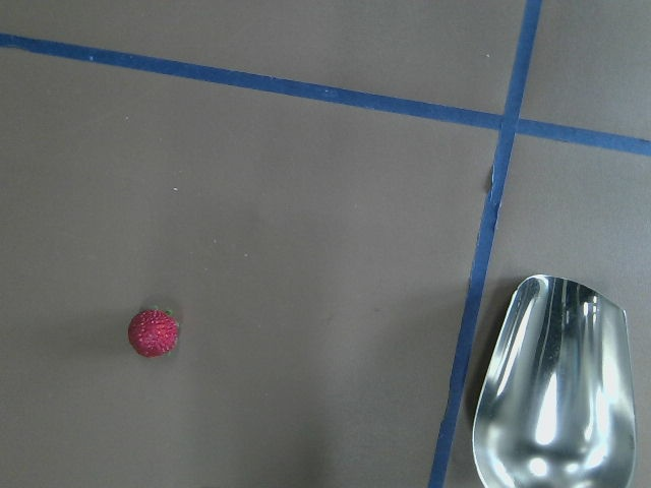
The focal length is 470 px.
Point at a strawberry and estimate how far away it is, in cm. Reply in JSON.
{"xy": [153, 327], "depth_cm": 30.6}
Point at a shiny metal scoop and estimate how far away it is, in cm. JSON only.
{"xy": [554, 427], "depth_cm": 30.2}
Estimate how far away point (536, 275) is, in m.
0.314
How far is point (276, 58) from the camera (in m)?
0.316
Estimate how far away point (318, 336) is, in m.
0.324
